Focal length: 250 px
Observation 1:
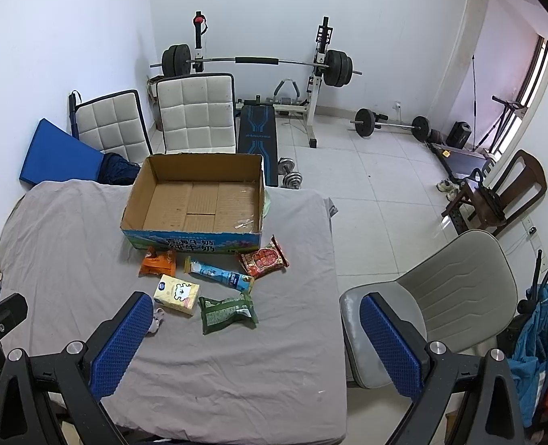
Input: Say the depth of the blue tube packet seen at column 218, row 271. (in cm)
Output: 54.8 centimeters
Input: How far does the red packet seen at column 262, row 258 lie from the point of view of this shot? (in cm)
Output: 57.1 centimeters
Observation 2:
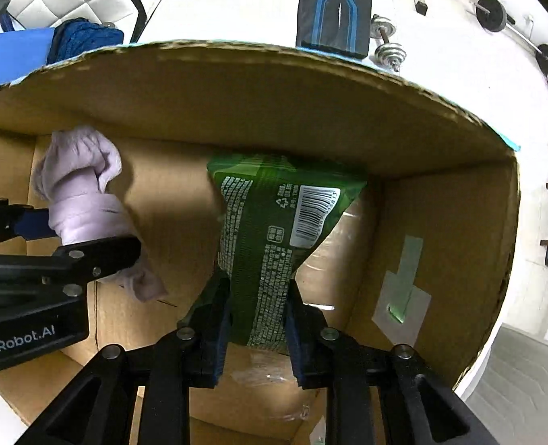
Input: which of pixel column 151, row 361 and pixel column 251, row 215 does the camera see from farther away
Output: Pixel column 251, row 215
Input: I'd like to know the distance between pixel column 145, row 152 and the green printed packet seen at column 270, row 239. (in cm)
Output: 12.6 centimeters
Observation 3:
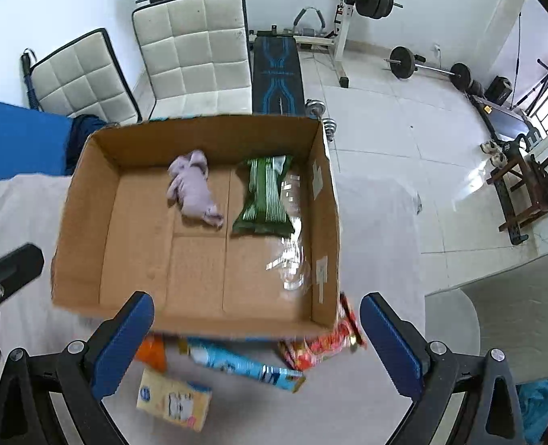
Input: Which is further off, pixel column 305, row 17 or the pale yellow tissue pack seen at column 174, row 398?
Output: Pixel column 305, row 17
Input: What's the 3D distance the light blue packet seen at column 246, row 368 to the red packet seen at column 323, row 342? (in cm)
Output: 10.1 centimeters
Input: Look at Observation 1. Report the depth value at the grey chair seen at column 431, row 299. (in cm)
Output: 78.3 centimeters
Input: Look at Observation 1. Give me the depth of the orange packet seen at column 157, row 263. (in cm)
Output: 53.1 centimeters
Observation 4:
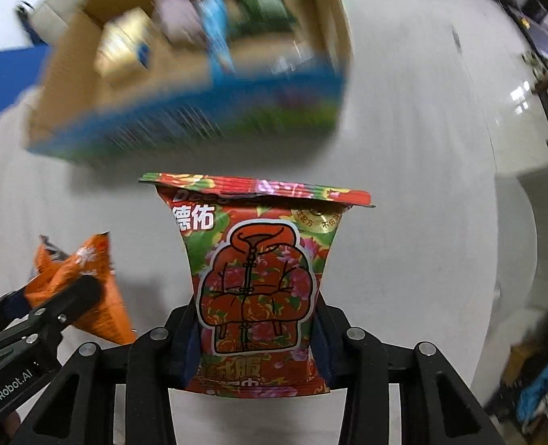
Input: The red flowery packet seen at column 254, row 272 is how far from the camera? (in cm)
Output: 8.9 centimeters
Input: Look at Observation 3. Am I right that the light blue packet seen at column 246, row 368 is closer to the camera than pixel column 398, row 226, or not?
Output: Yep
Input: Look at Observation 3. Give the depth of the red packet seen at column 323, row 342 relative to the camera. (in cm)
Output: 27.8 centimeters
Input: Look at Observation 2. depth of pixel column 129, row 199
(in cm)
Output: 16.5 centimeters
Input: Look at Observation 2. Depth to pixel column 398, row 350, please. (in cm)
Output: 6.8 centimeters
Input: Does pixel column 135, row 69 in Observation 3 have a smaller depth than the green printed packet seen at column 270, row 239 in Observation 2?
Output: Nope
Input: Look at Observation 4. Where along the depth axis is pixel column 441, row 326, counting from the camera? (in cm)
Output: 18.8 centimeters
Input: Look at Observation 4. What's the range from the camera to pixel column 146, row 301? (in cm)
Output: 23.3 centimeters
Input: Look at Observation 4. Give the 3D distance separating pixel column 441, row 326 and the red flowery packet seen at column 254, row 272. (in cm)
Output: 21.7 centimeters
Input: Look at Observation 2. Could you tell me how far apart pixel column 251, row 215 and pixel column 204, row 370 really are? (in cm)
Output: 6.6 centimeters
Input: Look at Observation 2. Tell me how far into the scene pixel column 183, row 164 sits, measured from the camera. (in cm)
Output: 16.4 centimeters
